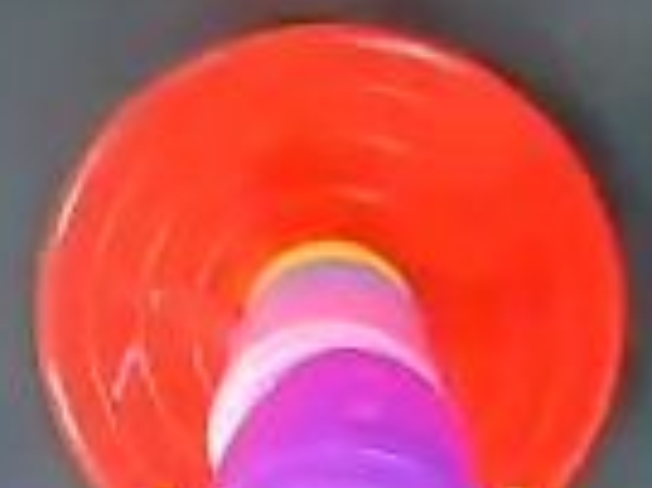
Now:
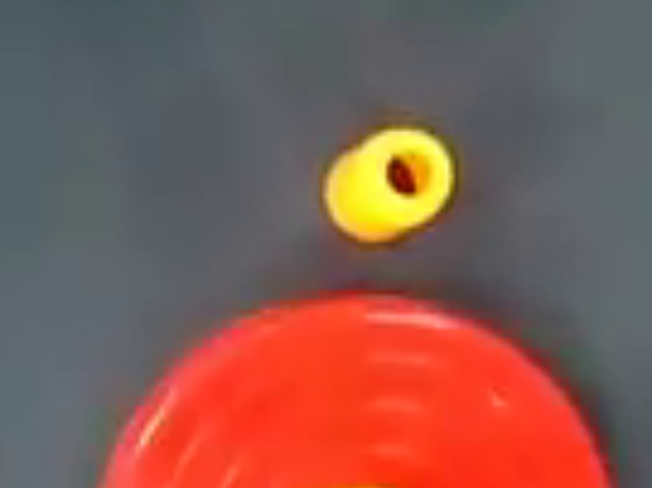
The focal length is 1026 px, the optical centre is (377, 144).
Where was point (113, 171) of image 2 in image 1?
out of view
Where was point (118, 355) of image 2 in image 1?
[39, 140]
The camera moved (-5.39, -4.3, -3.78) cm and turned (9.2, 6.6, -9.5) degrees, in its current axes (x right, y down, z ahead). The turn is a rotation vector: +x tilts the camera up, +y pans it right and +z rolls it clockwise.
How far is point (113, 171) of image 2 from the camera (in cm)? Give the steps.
In image 1: out of view, so can't triangulate
Estimated depth ≈ 33.2 cm
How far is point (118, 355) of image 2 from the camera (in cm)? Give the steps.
In image 1: (39, 140)
Lens distortion: too large to triangulate
Estimated depth ≈ 32.1 cm
